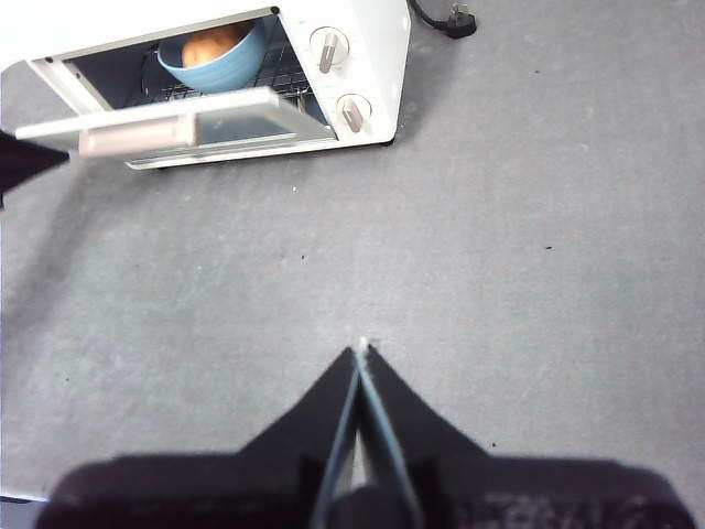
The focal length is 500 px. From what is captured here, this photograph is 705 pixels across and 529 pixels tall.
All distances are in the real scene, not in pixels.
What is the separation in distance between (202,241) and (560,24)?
1.662 ft

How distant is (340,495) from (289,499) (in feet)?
0.179

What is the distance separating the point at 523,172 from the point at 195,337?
37.9cm

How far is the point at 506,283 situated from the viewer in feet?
1.479

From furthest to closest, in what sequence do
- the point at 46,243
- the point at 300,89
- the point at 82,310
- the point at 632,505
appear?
1. the point at 46,243
2. the point at 82,310
3. the point at 300,89
4. the point at 632,505

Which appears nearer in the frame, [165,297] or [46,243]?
[165,297]

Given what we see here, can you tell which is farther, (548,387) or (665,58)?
(665,58)

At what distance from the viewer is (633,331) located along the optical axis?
1.306ft

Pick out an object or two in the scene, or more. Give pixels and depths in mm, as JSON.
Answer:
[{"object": "orange-brown potato", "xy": [210, 46], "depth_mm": 500}]

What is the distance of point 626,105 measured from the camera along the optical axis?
0.516 m

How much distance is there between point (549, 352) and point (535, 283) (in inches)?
2.53

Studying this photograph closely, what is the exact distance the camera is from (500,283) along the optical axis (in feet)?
1.484

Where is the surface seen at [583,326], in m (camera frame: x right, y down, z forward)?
(0.183, 0.053, 0.411)

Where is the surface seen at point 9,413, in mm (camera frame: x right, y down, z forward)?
(-379, 163, 535)

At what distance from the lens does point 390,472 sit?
0.085m

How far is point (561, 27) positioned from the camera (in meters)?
0.606

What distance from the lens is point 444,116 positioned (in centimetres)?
58.4

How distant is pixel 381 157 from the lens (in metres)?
0.579
